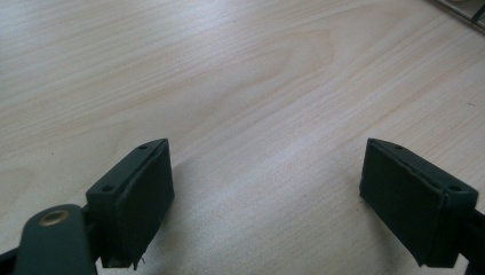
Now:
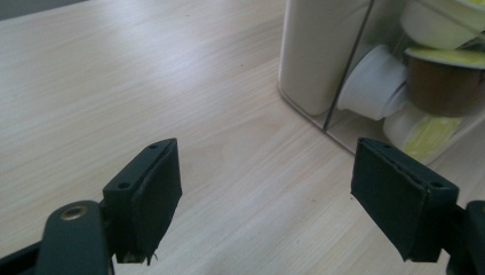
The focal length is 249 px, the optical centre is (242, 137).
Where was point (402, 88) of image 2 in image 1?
out of view
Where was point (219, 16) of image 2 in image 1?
out of view
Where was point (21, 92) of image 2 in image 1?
out of view
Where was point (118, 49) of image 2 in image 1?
out of view
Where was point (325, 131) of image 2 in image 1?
[475, 21]
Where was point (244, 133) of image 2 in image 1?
[356, 20]
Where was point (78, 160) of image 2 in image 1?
[140, 38]
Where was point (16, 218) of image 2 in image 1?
[73, 95]
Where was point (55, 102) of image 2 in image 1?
out of view
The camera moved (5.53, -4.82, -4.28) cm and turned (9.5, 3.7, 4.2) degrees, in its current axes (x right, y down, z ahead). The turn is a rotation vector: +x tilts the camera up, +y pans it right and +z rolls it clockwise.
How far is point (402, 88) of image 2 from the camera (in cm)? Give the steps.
Match in image 1: out of view, so can't triangulate
Estimated depth ~ 15.6 cm
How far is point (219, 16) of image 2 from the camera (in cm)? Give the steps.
Match in image 1: out of view, so can't triangulate
Estimated depth ~ 34.8 cm
